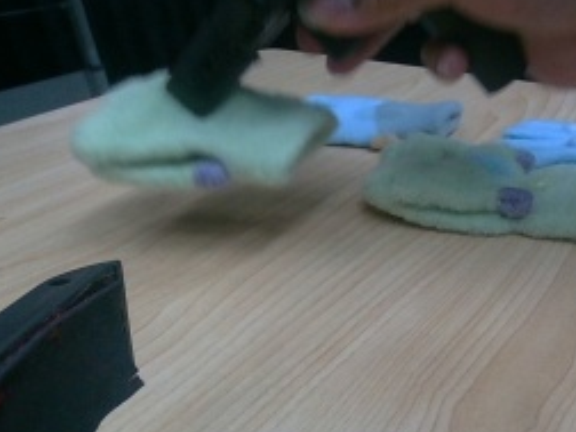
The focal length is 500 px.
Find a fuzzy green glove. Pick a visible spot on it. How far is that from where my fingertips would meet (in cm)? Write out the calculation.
Where the fingertips would meet: pixel (371, 294), depth ≈ 11.2 cm
Fuzzy green glove: pixel (147, 145), depth ≈ 22.0 cm
Ahead = object depth − fingertip depth = 22.0 − 11.2 = 10.8 cm
Right of the fingertips ≈ -9.0 cm
Down from the fingertips ≈ -6.0 cm
Total distance = √(ahead² + right² + down²) = √(10.8² + (-9.0)² + (-6.0)²) = 15.3 cm
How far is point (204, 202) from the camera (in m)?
0.285
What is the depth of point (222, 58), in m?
0.196
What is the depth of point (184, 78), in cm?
20.8
